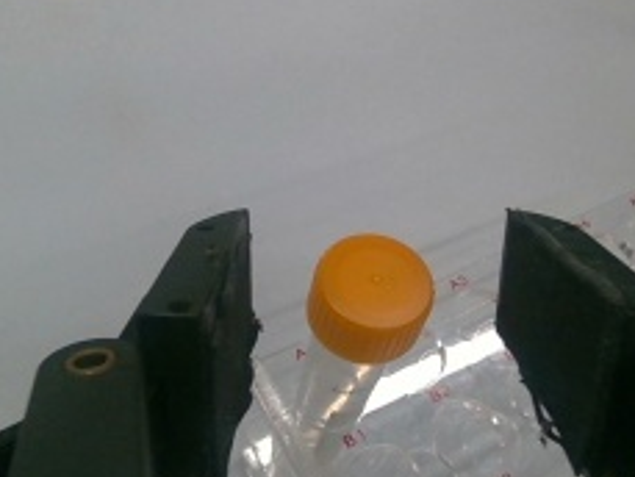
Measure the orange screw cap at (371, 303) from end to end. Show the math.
True size ≈ 2.2 cm
Edge pixels: (371, 234), (371, 361)
Apparent size = 361 − 234 = 127 px
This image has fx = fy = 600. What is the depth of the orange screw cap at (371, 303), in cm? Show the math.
Depth = focal length × true size ÷ apparent size = 600 × 2.2 ÷ 127 = 10.4 cm
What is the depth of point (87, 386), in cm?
6.7
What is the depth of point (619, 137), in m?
0.32
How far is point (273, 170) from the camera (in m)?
0.28
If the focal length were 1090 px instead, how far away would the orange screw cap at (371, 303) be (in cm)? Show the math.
Depth = focal length × true size ÷ apparent size = 1090 × 2.2 ÷ 127 = 18.9 cm
